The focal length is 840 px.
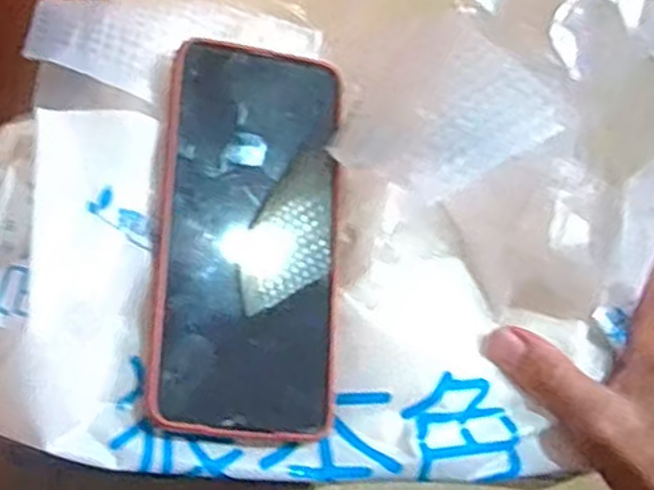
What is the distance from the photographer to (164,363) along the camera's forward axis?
1.060 feet

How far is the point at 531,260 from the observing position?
38.7 cm

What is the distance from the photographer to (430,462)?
0.348 meters

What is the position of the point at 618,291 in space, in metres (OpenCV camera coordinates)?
(0.125, 0.021, 0.392)

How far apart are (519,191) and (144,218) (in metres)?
0.158

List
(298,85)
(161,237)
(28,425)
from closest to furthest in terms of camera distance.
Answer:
(28,425)
(161,237)
(298,85)

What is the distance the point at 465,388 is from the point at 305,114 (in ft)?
0.448

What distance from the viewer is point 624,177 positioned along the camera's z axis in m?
0.345

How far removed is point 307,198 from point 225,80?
0.206 feet

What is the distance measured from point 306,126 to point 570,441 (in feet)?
0.581

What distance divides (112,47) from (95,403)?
151 mm

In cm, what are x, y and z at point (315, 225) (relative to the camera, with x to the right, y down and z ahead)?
(-0.6, -0.8, 37.0)

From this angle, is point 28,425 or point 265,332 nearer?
point 28,425

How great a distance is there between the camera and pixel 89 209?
0.317 metres

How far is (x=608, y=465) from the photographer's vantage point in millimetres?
370

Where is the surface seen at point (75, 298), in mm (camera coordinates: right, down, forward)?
(-94, 20, 302)

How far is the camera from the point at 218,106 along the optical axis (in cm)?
36.4

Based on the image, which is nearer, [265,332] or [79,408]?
[79,408]

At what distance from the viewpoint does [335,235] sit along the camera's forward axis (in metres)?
0.368

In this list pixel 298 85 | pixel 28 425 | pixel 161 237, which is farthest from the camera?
pixel 298 85

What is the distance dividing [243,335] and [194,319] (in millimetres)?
21

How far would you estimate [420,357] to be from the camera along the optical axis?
363 mm

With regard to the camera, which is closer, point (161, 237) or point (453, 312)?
point (161, 237)
